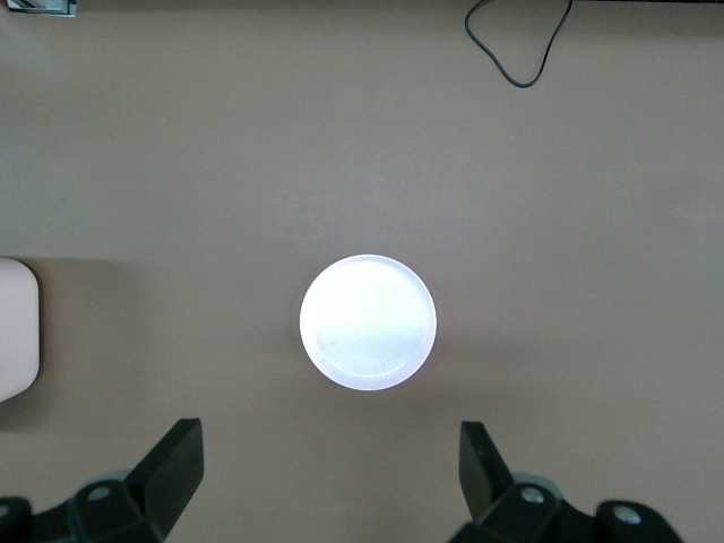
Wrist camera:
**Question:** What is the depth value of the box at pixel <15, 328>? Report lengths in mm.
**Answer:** 582 millimeters

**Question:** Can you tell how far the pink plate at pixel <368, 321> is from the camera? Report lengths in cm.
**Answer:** 61.2 centimeters

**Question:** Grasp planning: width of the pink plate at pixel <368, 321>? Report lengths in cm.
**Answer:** 18.7 centimeters

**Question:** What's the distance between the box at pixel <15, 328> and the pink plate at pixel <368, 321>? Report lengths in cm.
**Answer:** 47.5 centimeters

